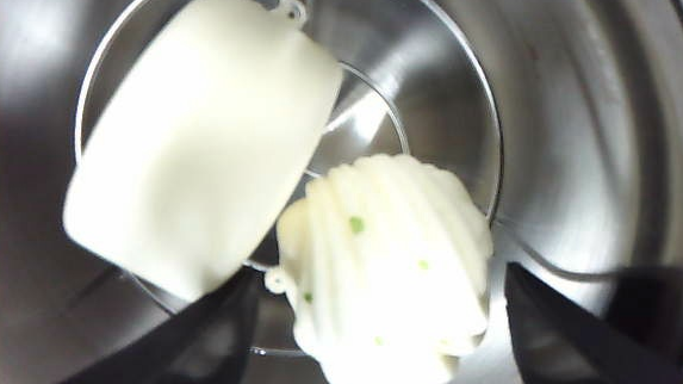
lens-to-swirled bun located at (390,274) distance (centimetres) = 11.4
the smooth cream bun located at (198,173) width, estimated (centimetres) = 3.7
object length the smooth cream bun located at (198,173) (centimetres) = 6.4
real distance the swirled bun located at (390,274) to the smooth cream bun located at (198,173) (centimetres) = 4.4
